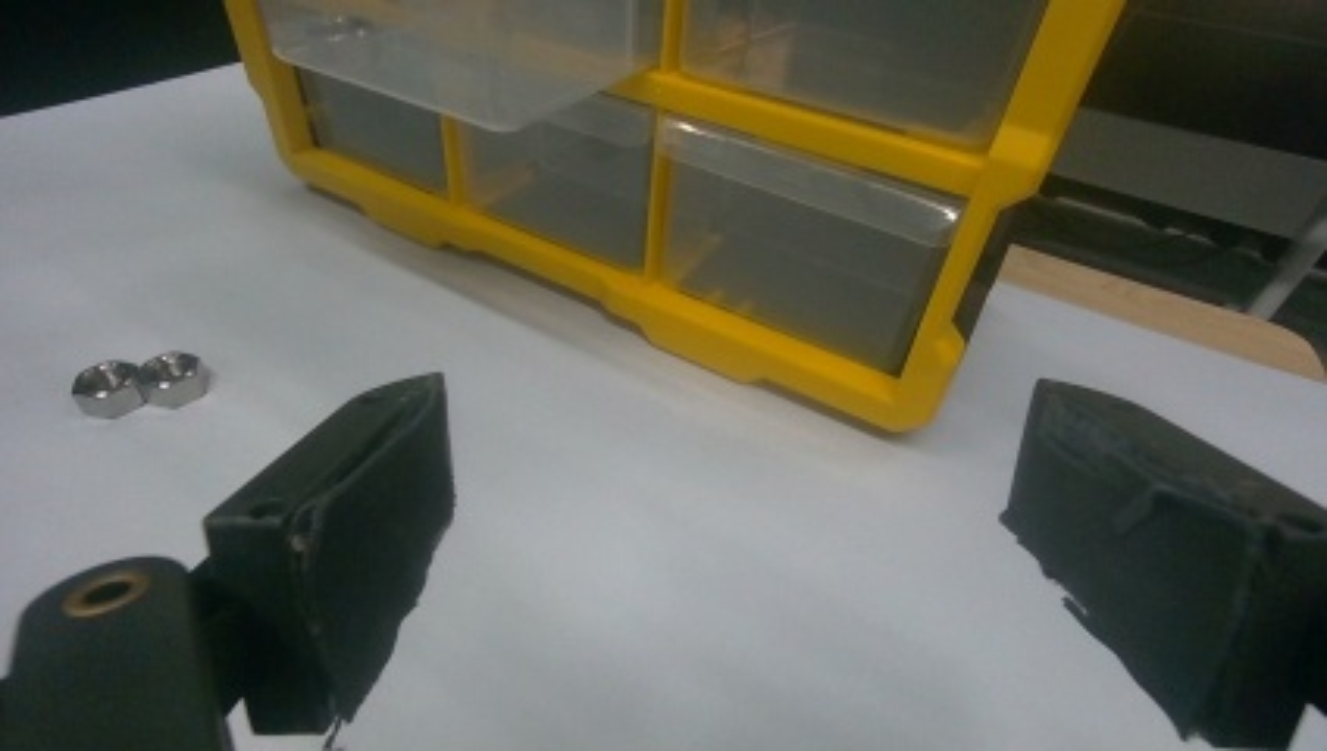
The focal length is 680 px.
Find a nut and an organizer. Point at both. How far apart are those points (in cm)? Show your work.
Nut: pixel (107, 398), depth: about 26.1 cm
Organizer: pixel (749, 164), depth: about 25.1 cm
Offset in the image plane: about 26.2 cm
Depth offset = 26.1 - 25.1 = 1.0 cm
Total distance = sqrt(offset in the image plane^2 + depth offset^2) = sqrt(26.2^2 + 1.0^2) = 26.2 cm
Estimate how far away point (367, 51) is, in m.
0.222
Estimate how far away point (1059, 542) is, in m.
0.081
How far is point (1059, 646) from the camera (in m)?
0.219
